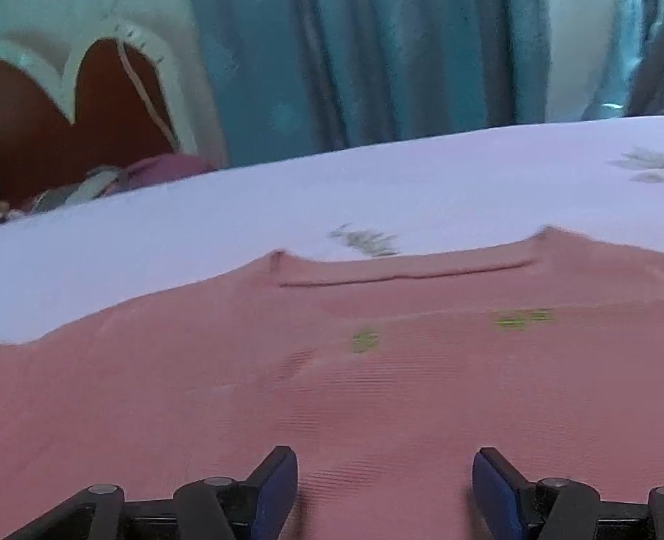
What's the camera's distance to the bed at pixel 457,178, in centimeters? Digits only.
39.4
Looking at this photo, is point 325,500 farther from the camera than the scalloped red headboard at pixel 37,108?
No.
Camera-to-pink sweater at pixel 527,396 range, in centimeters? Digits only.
20.1
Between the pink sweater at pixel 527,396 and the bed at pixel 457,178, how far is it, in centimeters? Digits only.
23.0
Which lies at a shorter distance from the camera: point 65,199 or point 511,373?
point 511,373
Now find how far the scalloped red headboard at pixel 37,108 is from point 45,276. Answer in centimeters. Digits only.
130.8
